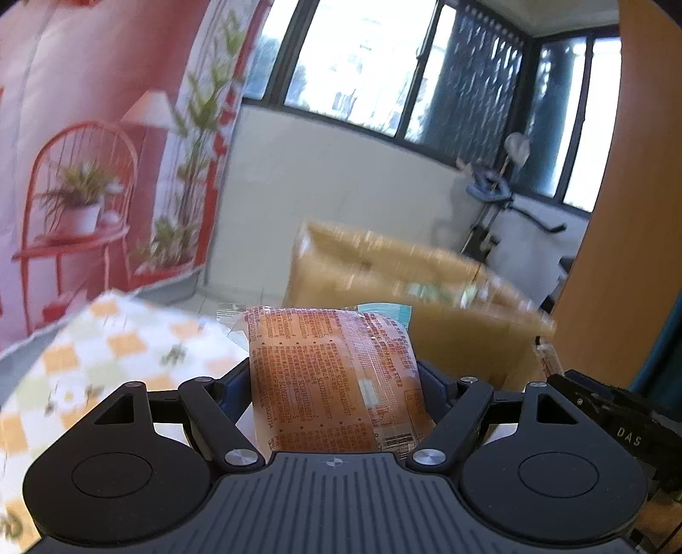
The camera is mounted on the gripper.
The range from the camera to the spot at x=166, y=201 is 1.05 metres.
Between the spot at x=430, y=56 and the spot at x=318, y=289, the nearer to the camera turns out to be the spot at x=318, y=289.
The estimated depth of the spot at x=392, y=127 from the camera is 1.69 metres.
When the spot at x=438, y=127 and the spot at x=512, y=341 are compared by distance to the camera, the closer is the spot at x=512, y=341.
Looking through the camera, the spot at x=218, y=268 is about 1.69 metres away.
